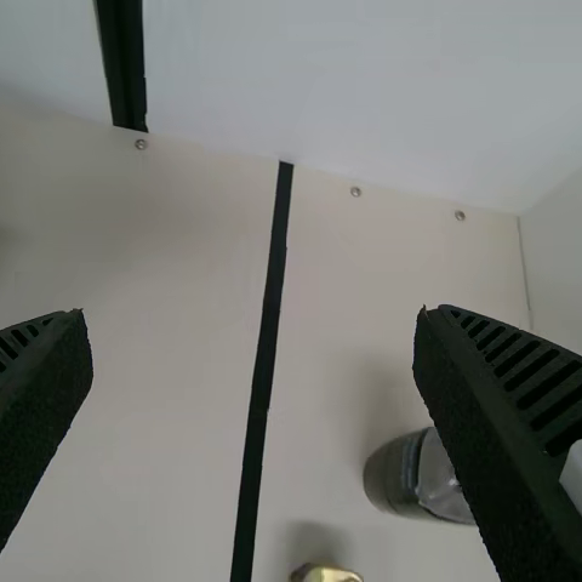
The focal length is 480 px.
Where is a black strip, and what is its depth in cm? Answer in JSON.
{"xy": [120, 17], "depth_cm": 41.6}
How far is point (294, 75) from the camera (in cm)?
45.8
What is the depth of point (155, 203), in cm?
51.2
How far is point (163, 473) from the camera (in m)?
0.41
